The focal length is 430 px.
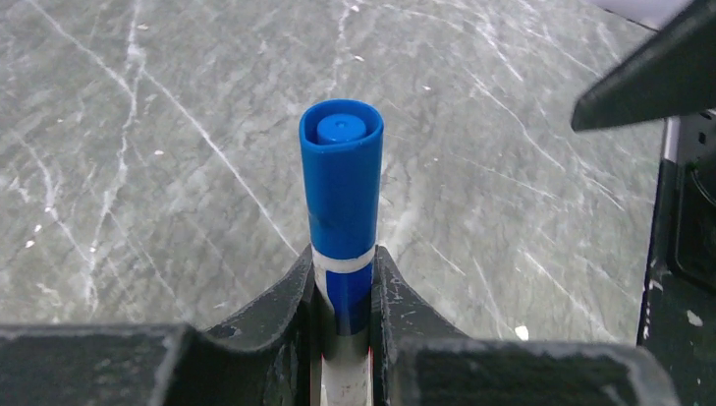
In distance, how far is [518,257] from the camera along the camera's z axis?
294 millimetres

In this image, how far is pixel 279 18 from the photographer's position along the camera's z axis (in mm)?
397

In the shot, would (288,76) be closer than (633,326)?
No

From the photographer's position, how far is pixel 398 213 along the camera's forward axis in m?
0.300

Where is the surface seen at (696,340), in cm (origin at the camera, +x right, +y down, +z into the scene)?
(22.8, 9.2, 27.6)

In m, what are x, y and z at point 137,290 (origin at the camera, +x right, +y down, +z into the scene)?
(-0.128, 0.051, 0.248)

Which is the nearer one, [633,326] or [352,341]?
[352,341]

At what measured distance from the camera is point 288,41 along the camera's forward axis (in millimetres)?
381

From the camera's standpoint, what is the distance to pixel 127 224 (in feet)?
0.883

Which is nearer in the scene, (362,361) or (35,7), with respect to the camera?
(362,361)

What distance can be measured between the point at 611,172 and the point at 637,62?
257 millimetres

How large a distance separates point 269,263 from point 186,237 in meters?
0.056

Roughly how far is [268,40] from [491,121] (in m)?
0.209

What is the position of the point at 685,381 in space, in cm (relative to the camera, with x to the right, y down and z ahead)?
(20.7, 11.3, 26.0)

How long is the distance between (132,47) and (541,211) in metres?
0.354

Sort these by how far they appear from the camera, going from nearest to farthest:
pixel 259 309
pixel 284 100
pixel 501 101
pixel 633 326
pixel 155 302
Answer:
pixel 259 309 < pixel 155 302 < pixel 633 326 < pixel 284 100 < pixel 501 101

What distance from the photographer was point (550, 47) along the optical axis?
43.2 cm

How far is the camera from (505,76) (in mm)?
397

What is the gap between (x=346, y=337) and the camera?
0.112m

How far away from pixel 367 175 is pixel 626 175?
353 mm

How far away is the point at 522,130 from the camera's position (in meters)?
0.361

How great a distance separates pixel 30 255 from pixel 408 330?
0.875 feet

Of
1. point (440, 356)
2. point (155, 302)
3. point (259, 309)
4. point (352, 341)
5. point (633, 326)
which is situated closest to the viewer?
point (440, 356)
